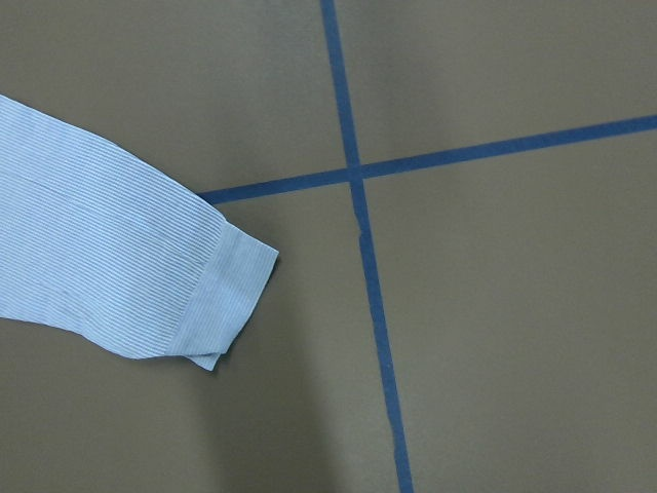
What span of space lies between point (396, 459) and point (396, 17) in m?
0.319

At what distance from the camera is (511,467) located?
34.1cm

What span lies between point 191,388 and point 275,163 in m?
0.179

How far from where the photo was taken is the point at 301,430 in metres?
0.350

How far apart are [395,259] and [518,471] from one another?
6.95 inches

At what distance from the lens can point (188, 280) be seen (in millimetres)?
349

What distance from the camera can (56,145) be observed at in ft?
1.170

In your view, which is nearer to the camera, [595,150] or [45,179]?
[595,150]

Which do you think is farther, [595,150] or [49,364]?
[49,364]

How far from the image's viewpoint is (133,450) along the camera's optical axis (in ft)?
1.174

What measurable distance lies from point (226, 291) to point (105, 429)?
0.142 metres

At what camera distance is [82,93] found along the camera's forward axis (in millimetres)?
355

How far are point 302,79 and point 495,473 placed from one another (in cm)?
31.8

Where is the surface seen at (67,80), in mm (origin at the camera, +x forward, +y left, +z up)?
(355, 197, 123)

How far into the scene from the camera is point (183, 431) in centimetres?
35.6

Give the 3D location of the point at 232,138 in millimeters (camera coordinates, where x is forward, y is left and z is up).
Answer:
(350, 72, 79)

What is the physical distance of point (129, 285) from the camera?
13.82 inches

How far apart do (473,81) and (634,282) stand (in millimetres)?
182

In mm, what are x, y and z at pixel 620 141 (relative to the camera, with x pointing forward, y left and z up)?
(333, -205, 73)

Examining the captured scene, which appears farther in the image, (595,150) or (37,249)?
(37,249)

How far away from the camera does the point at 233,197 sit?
35.1 centimetres
